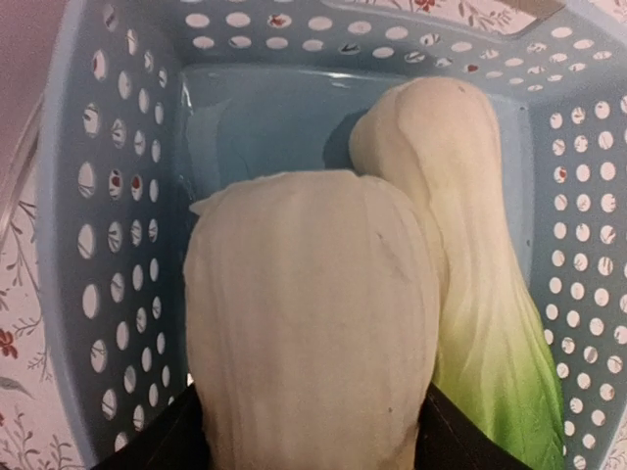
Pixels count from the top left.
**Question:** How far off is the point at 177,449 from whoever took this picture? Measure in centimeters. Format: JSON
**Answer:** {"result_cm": 6.5}

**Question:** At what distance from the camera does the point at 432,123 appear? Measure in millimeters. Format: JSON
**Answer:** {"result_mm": 97}

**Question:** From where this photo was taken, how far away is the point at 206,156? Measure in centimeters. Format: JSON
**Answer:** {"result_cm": 13.9}

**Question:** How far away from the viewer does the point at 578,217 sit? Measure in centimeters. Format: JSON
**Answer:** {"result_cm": 13.3}

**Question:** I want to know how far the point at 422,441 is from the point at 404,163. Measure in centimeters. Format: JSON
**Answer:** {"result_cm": 8.5}

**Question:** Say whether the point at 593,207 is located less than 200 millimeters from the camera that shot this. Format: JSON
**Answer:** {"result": true}

